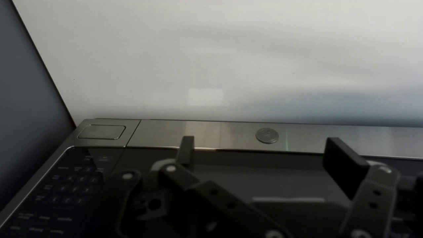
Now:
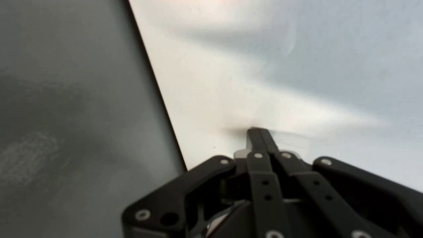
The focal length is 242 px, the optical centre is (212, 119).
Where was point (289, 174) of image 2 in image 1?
on the gripper
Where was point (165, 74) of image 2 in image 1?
[36, 34]
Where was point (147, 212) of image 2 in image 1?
on the gripper
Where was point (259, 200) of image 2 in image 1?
on the gripper
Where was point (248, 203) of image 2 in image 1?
on the gripper
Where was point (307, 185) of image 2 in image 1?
on the gripper
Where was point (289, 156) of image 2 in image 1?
on the gripper
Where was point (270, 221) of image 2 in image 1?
on the gripper
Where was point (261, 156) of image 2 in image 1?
on the gripper
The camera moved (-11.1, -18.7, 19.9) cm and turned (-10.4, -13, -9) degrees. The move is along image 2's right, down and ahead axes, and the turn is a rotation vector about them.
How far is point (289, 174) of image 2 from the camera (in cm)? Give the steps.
In image 1: it moves with the camera, so can't triangulate
Depth by eye ≈ 10.7 cm
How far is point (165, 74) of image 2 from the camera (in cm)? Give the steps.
In image 1: (36, 34)
Lens distortion: small
With the camera's turn undone = (36, 34) rotated by (10.4, 13, 9) degrees = (115, -27)
Parallax in y = -27 - 74 = -101 px
Pixels from centre = -27 - 119 = -146 px
Depth = (focal length × move down - pixels from centre × move ahead) / parallax = (242 × (-18.7) - (-146) × 19.9) / (-101) = (-4525.4 - (-2905.4)) / (-101) = -1620 / (-101) = 16.0 cm
